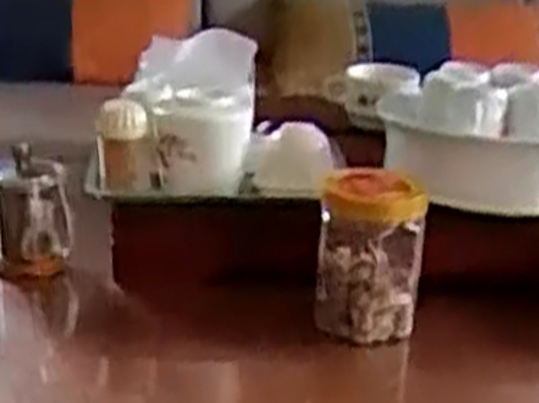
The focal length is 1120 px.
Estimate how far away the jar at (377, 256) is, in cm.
93.4
